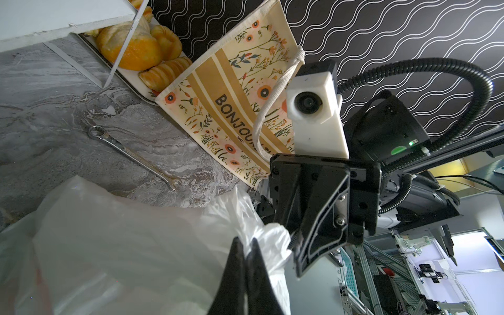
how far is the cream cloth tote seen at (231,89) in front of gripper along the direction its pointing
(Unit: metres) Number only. 0.303
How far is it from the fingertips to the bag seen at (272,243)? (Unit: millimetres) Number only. 17
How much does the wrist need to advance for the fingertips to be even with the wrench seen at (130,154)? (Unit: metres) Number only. 0.223
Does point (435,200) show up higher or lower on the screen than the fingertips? Higher
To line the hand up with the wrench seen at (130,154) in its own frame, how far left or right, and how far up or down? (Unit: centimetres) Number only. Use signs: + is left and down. 20.9, 6.6
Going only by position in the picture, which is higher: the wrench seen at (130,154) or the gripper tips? The wrench seen at (130,154)
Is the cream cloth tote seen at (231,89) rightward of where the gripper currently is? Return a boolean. False
